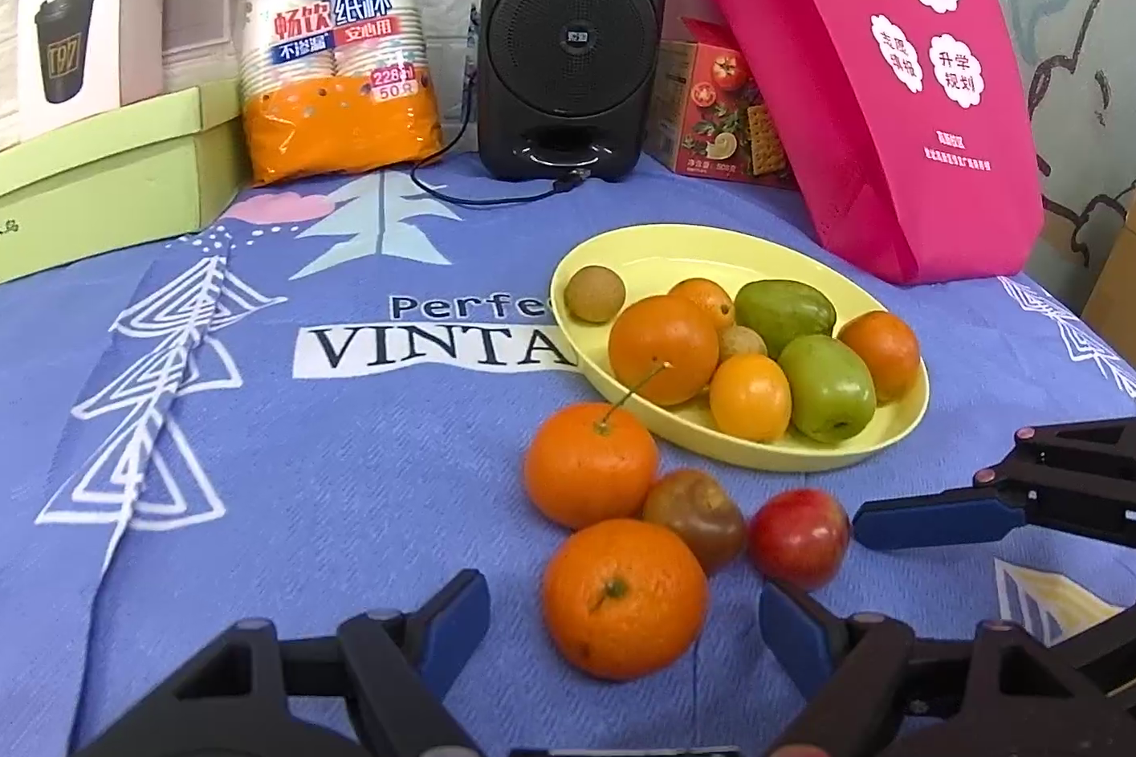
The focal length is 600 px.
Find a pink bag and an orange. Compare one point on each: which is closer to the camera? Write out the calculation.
Pink bag: pixel (869, 26), depth ~ 34.8 cm
Orange: pixel (624, 588), depth ~ 13.8 cm
Depths: 13.8 < 34.8
Answer: orange
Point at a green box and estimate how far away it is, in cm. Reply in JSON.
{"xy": [147, 171], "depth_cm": 24.9}
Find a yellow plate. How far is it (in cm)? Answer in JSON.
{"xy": [650, 258], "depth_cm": 32.4}
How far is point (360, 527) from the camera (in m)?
0.168
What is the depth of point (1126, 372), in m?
0.364
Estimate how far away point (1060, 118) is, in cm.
65.1
